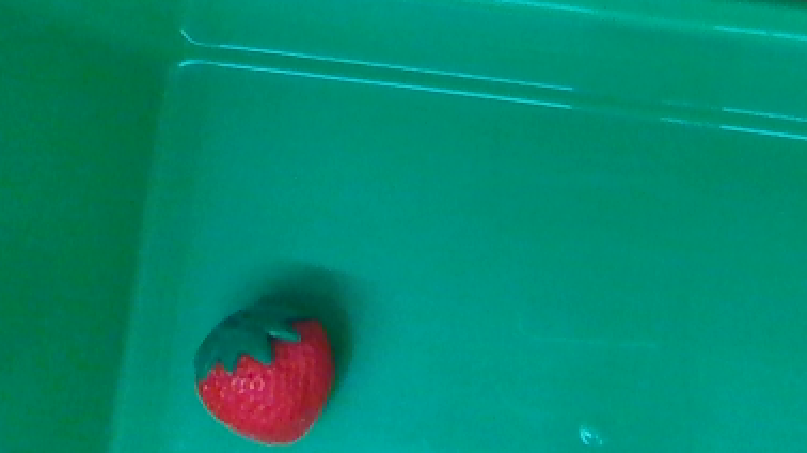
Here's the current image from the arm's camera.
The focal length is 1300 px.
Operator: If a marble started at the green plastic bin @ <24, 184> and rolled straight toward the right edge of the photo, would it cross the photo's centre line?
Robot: Yes.
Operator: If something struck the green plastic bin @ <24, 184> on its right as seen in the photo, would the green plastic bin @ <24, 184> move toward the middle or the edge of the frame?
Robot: The edge.
